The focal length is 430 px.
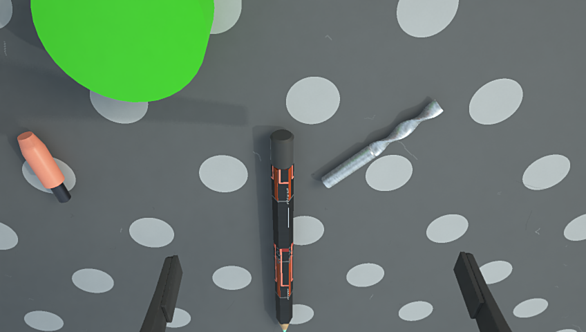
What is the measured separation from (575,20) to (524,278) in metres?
0.160

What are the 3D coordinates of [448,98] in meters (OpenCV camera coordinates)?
(0.063, -0.027, 0.174)

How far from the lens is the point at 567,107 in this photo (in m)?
0.180

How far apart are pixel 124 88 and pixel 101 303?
6.46 inches

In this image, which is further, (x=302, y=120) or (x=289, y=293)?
(x=289, y=293)

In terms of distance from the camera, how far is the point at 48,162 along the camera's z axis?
17.6cm

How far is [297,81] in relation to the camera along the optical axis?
16.6 cm

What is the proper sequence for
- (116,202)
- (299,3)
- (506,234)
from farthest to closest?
(506,234) → (116,202) → (299,3)

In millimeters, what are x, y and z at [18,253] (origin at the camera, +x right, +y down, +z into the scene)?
(-140, 45, 218)

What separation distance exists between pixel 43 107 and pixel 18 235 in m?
0.081

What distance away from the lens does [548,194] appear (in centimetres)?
21.2

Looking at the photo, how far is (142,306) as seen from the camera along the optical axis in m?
0.253

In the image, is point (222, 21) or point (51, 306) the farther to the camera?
point (51, 306)

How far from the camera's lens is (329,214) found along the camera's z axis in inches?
8.38

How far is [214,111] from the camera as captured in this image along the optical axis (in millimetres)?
172

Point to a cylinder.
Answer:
[126,43]

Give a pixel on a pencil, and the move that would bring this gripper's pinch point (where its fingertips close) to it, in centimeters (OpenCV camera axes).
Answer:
[282, 221], offset (-1.3, -0.4, 6.8)

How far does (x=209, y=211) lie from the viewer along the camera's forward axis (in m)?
0.207

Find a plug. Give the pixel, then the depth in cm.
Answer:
(43, 165), 17.5 cm

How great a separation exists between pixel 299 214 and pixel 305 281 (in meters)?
0.054
